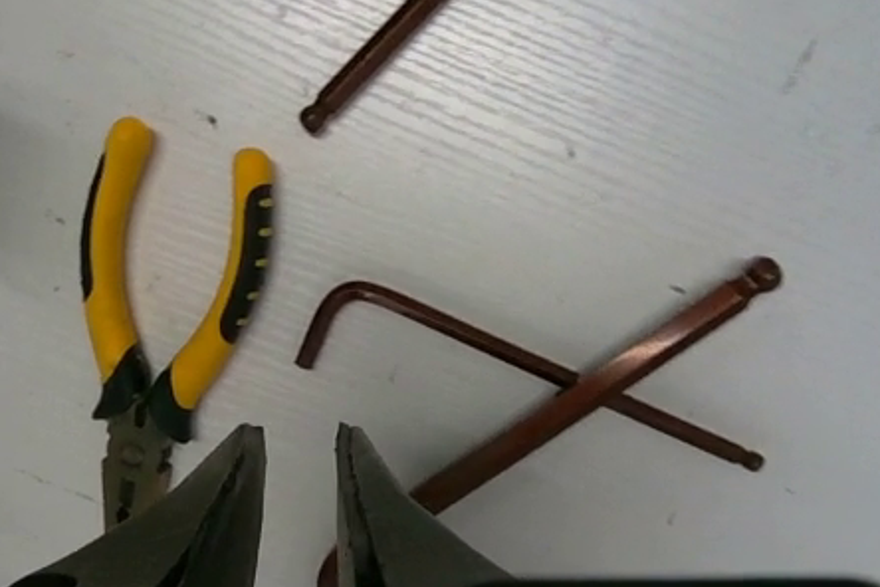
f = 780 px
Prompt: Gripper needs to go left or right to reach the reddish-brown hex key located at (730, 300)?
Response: right

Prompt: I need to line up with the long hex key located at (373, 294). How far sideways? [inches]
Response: 0.7 inches right

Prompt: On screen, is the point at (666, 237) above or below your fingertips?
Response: above

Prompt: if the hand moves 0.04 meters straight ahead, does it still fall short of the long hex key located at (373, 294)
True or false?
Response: true

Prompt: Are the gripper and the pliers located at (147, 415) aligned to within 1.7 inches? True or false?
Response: false

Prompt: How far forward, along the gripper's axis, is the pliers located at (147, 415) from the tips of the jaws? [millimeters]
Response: 66 millimeters

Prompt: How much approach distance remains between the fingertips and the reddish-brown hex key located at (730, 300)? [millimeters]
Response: 70 millimeters

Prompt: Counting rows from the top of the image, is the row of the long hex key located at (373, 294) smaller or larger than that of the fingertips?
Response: smaller

